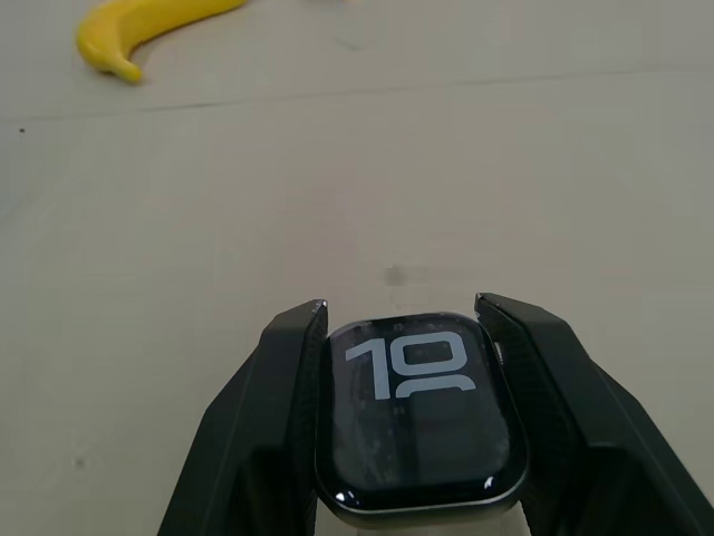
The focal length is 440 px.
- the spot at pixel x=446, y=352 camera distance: 3.2 inches.
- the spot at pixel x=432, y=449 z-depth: 2.7 inches.
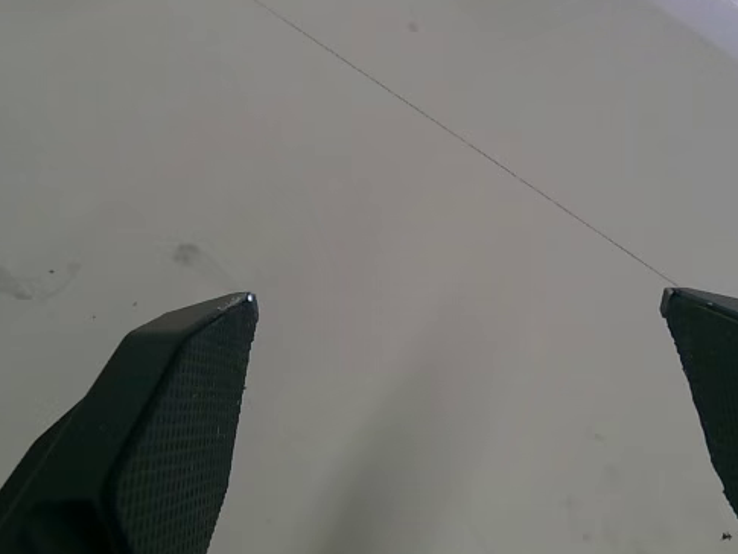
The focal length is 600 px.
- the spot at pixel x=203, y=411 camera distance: 3.1 inches.
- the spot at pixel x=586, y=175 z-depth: 11.9 inches.
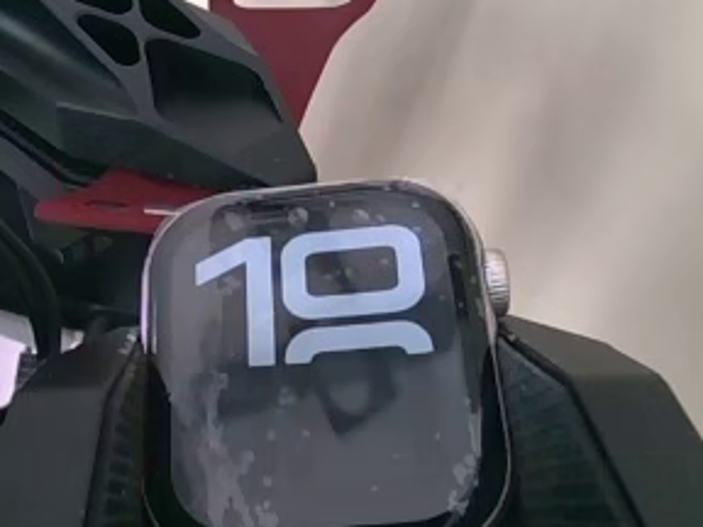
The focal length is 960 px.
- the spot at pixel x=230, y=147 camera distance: 4.6 inches.
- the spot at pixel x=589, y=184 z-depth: 7.2 inches.
